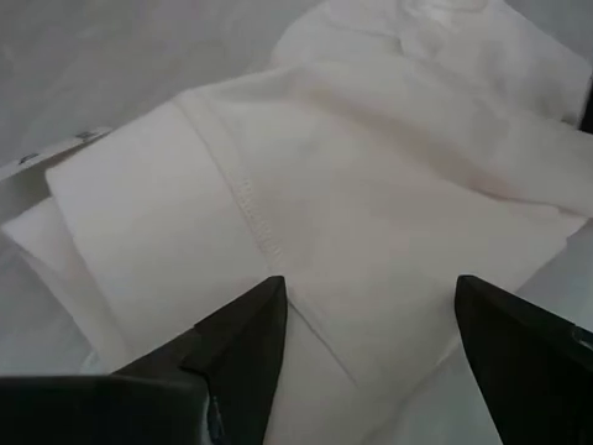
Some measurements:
I'd like the distance from the camera to point column 447, row 224. In centimetres, please. Format: JSON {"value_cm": 13.0}
how far is it point column 394, row 144 to point column 409, row 155
In centimetres, please. Format: JSON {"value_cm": 0.7}
Depth check: is point column 83, row 51 in front of point column 409, row 155 from the camera's point of view? Format: JSON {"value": false}
Estimate depth: point column 320, row 168. In centimetres, please. Format: JSON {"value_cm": 13.5}
How far does point column 394, row 144 lie from the point of view of this shot, in centimetres? Format: JSON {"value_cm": 14.0}
